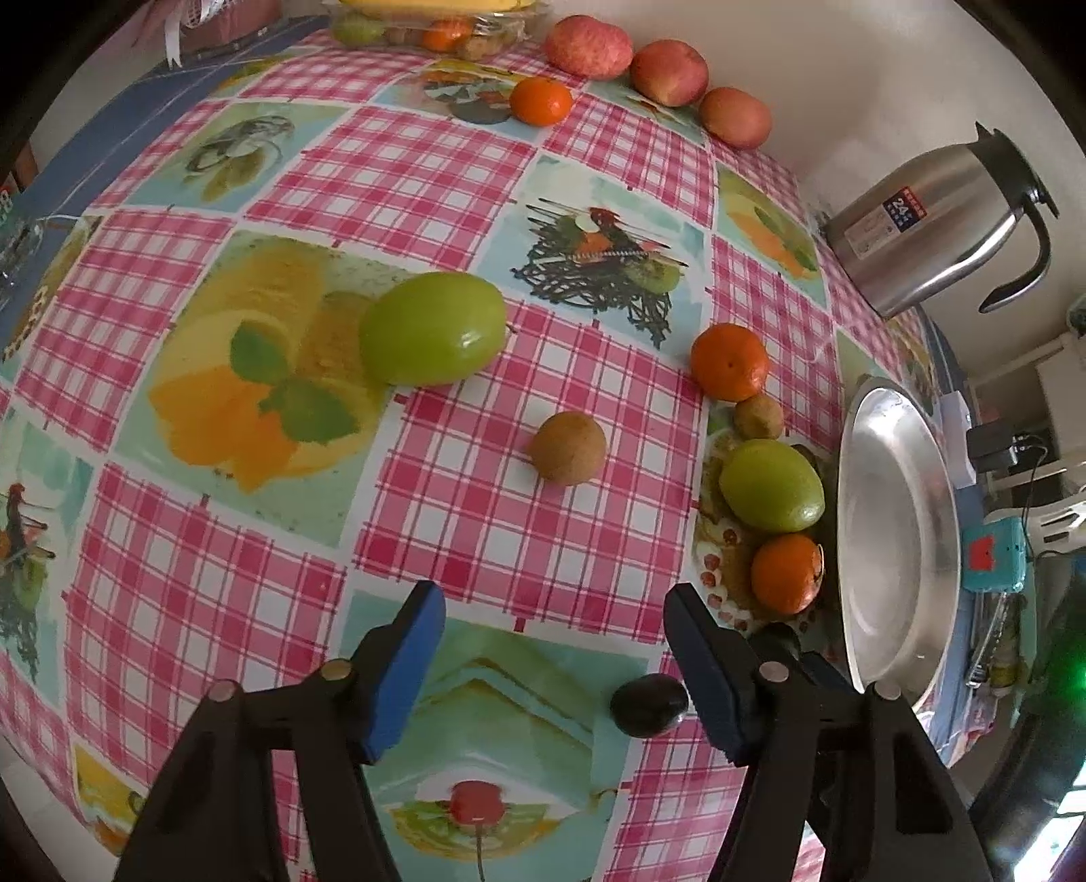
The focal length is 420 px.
Operator: The brown fruit located at [567, 451] or the green mango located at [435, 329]: which is more compact in the real world?
Robot: brown fruit
Operator: To get to the steel plate located at [899, 543], which way along the depth axis does the brown fruit located at [567, 451] move, closer to the camera or farther from it?
Robot: farther
Operator: To bring the orange located at [729, 362] to the green mango, should the robot move it toward the left or the right side of the image?
Robot: left
